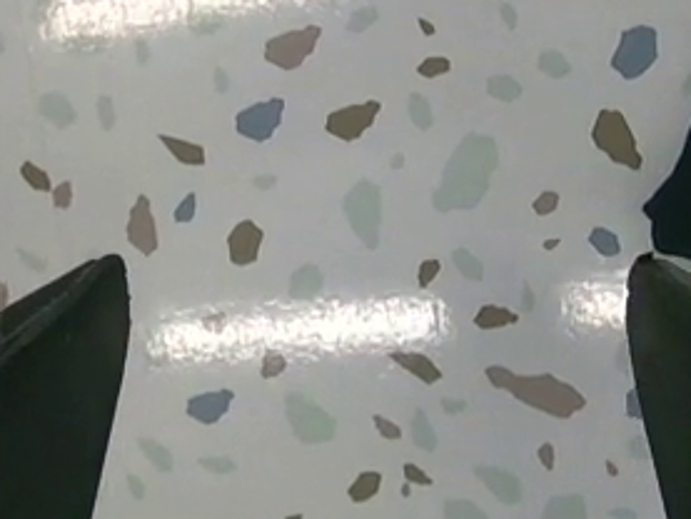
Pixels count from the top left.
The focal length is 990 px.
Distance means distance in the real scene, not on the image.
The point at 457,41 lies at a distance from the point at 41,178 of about 16 centimeters.
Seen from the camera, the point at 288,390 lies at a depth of 34 centimeters.
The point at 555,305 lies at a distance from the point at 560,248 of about 2 centimeters.
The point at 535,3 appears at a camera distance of 28 centimeters.
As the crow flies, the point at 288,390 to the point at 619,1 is 17 centimeters.
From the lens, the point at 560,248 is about 30 centimeters away.
